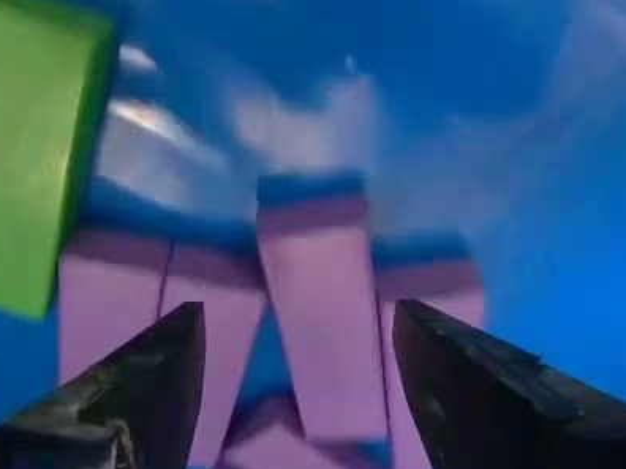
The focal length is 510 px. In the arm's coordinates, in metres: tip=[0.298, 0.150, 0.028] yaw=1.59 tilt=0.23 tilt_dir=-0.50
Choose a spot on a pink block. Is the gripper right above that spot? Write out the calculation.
Pink block: pixel (443, 285)
Spot straight below the gripper: (310, 267)
Gap right in the picture ~ 0.035 m
Gap up in the picture ~ -0.006 m
Picture right, in the arm's axes = (cos(yaw), sin(yaw)) = (cos(1.59), sin(1.59)) = (-0.019, 1.000)
Picture up, in the arm's axes = (-sin(yaw), cos(yaw)) = (-1.000, -0.019)
Move = gap right * picture right + gap up * picture up = 0.035 * (-0.019, 1.000) + (-0.006) * (-1.000, -0.019) = (0.005, 0.035) m
New position = tip + move = (0.298, 0.150) + (0.005, 0.035) = (0.303, 0.185) m
Distance to move = sqrt(0.005**2 + 0.035**2) = 0.035 m
Lined up (within 0.02 m)? 0.035 >= 0.02, so no
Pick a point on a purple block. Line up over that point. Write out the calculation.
Purple block: pixel (313, 234)
Spot straight below the gripper: (310, 267)
Gap right in the picture ~ 0.000 m
Gap up in the picture ~ 0.010 m
Picture right, in the arm's axes = (cos(yaw), sin(yaw)) = (cos(1.59), sin(1.59)) = (-0.019, 1.000)
Picture up, in the arm's axes = (-sin(yaw), cos(yaw)) = (-1.000, -0.019)
Move = gap right * picture right + gap up * picture up = 0.000 * (-0.019, 1.000) + 0.010 * (-1.000, -0.019) = (-0.010, 0.000) m
New position = tip + move = (0.298, 0.150) + (-0.010, 0.000) = (0.288, 0.150) m
Distance to move = sqrt((-0.010)**2 + 0.000**2) = 0.010 m
Lined up before the move (within 0.02 m)? 0.010 < 0.02, so yes
